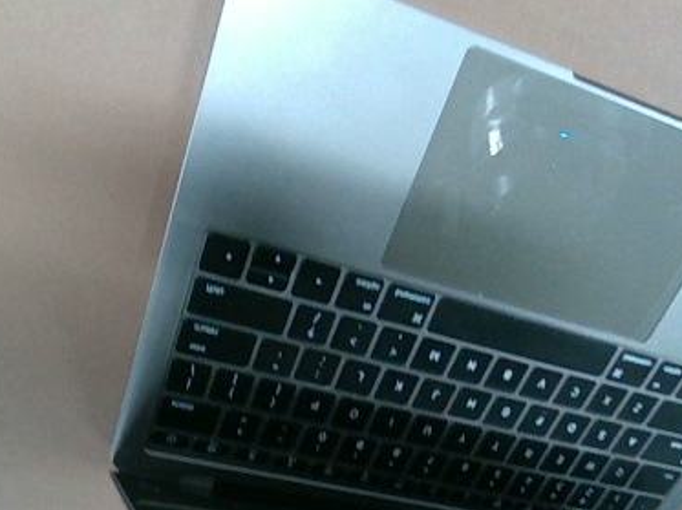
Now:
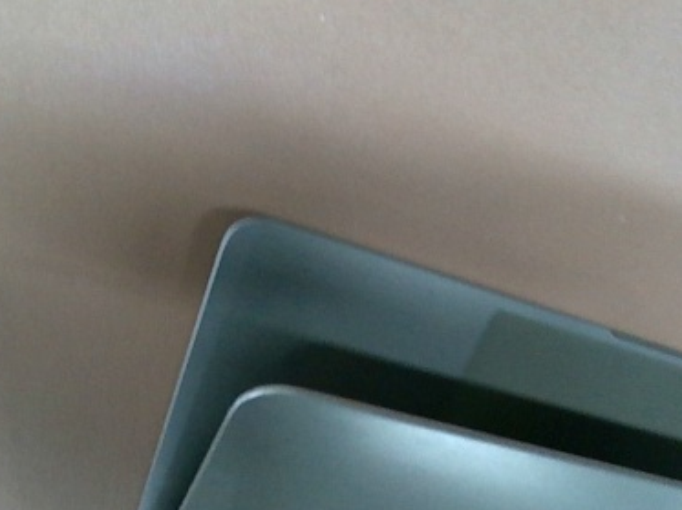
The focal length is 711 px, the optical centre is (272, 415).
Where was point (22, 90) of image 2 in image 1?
out of view
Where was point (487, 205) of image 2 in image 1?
out of view
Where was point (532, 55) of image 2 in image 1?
out of view
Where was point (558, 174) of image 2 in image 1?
out of view
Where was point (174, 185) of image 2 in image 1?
out of view
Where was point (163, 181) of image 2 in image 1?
out of view
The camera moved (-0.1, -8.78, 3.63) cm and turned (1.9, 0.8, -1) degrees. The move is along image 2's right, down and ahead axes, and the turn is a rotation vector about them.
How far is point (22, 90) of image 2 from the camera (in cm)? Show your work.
Same point in image 1: out of view, so can't triangulate
Estimated depth ≈ 17.2 cm
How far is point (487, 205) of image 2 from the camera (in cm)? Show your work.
Same point in image 1: out of view, so can't triangulate
Estimated depth ≈ 20.4 cm
